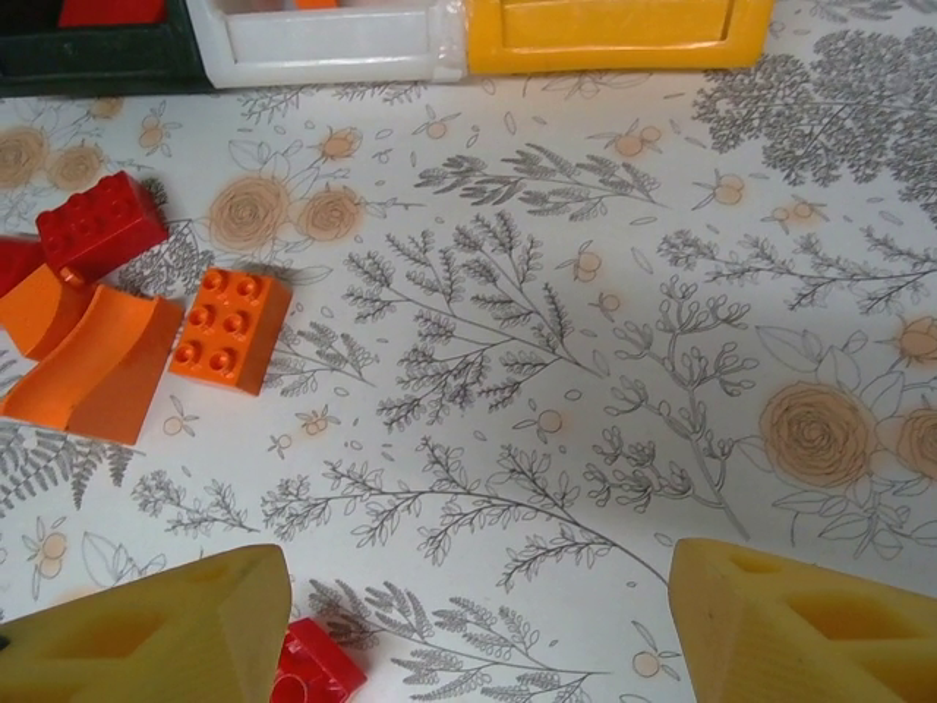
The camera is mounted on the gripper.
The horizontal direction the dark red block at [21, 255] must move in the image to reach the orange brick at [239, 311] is right.
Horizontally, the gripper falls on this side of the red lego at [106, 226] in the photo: right
